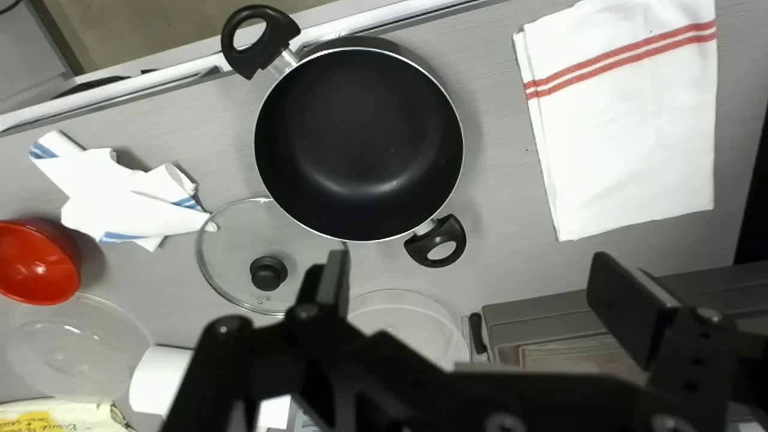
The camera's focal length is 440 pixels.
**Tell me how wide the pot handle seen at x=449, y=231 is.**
~0.078 m.

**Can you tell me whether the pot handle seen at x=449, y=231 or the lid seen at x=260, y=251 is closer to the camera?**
The pot handle.

